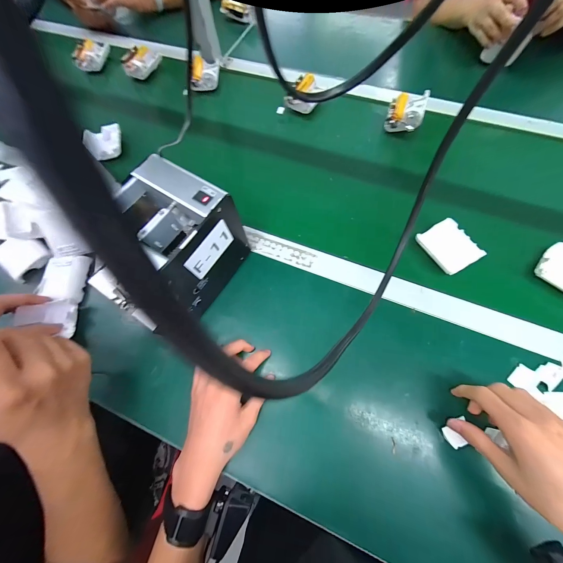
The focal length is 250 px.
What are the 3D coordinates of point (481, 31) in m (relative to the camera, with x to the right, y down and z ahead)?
(0.433, -0.541, 0.531)

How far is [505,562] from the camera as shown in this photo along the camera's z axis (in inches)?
10.87

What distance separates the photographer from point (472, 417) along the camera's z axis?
304mm

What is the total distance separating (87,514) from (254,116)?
26.62 inches

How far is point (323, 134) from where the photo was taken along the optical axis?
519mm

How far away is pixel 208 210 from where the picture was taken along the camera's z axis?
27.5cm

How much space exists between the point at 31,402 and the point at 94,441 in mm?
99

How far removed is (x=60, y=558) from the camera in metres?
0.242

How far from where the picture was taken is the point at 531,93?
2.089 feet

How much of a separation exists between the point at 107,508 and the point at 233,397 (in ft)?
0.591

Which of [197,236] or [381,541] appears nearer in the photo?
[197,236]

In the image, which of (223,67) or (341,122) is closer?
(341,122)

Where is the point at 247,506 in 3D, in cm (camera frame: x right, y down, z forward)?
(-3.9, 25.7, 28.0)

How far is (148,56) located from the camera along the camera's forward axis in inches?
23.27

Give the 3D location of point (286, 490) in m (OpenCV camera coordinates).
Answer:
(0.008, 0.296, 0.348)

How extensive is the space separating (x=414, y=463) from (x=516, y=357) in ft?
0.662

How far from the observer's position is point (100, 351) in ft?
1.245

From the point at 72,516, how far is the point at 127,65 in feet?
2.731

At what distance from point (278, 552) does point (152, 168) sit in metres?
0.505

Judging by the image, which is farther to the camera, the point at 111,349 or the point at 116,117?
the point at 116,117

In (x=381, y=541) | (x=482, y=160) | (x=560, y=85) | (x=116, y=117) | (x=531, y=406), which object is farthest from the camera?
(x=116, y=117)

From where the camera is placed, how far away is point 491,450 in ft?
0.832

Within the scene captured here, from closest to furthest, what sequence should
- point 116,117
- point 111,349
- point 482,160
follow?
point 111,349 → point 482,160 → point 116,117
